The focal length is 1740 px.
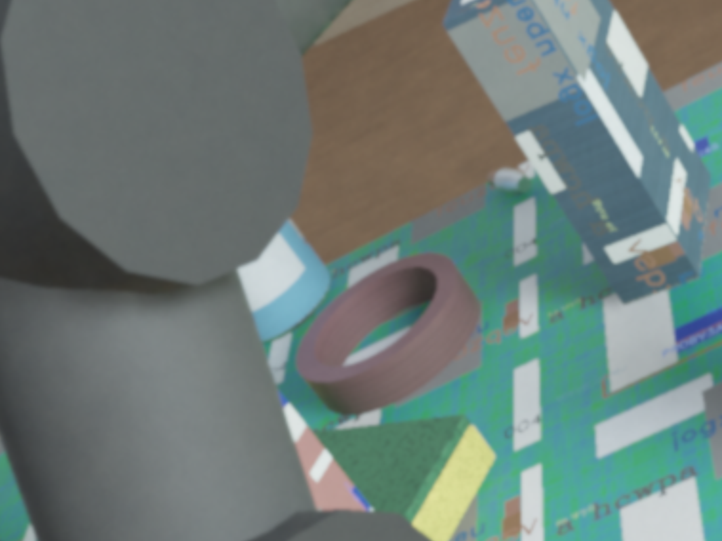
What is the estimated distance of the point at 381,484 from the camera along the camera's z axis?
2.509 ft

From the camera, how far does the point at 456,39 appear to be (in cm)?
75.7

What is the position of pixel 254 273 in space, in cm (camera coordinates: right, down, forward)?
(-6.0, 0.2, 98.6)

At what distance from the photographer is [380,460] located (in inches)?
30.80

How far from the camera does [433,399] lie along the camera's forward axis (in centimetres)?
85.6

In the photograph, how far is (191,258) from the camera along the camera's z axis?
0.360m

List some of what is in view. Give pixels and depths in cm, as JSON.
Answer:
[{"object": "box", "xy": [583, 103], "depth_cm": 76.2}]

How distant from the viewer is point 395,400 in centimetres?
87.4

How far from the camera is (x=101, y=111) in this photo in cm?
34.9

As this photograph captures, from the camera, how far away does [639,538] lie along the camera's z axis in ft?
2.230
